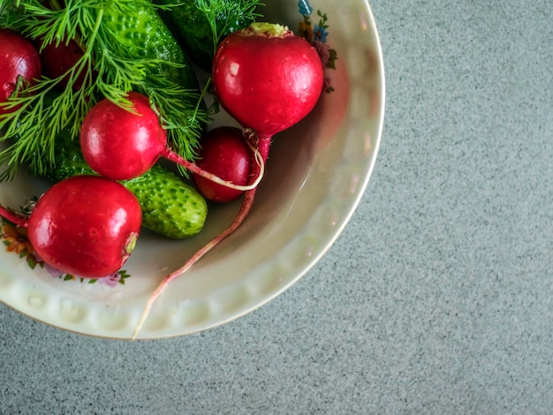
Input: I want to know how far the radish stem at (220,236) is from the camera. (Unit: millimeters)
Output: 314 millimeters
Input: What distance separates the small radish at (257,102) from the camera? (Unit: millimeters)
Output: 292 millimeters
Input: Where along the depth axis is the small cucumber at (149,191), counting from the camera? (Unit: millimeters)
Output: 312 millimeters
